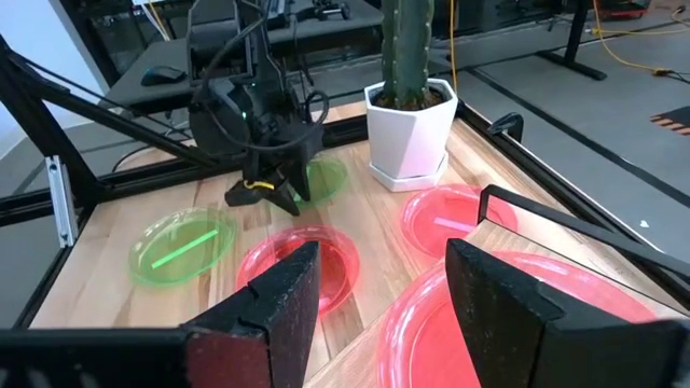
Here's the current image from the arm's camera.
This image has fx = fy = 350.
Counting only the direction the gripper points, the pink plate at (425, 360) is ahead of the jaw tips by 0.058 m.
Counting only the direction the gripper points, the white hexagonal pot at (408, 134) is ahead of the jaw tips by 0.400 m.
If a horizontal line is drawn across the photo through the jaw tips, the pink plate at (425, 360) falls below it.
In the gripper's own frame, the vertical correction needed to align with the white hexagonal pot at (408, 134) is 0.039 m down.
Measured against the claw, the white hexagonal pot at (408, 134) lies right.
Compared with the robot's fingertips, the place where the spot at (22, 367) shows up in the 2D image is lower.
